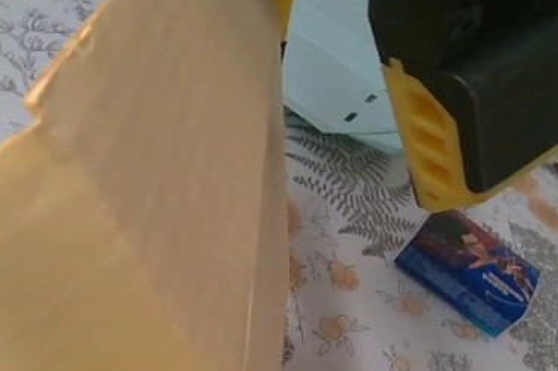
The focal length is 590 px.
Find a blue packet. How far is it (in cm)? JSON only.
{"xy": [468, 272], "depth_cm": 32.9}
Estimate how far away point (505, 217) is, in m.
0.424
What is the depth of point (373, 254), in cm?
35.4
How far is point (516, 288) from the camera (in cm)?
33.0
